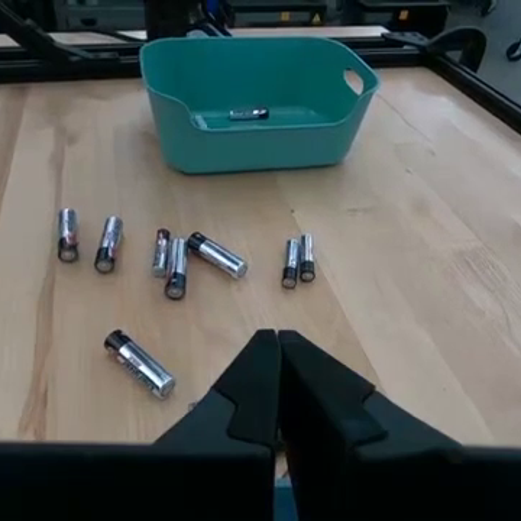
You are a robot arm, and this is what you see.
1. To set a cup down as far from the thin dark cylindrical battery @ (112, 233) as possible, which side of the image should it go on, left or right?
Right.
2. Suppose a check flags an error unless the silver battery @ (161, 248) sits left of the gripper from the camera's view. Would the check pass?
Yes.
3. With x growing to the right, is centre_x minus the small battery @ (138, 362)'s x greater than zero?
Yes.
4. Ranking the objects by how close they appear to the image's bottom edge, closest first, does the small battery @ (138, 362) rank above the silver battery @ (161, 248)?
Yes.
